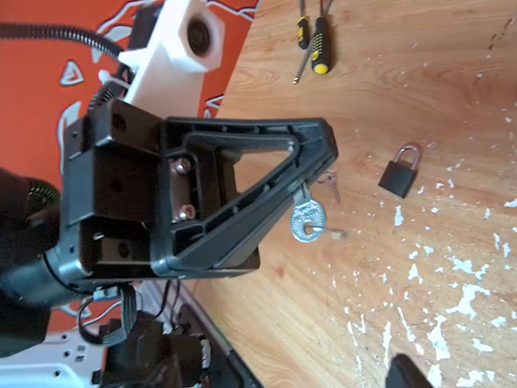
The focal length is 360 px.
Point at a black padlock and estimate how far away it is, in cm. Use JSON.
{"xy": [400, 175], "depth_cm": 36.6}
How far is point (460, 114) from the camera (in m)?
0.35
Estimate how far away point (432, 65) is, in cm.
39.2
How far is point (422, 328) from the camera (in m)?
0.31
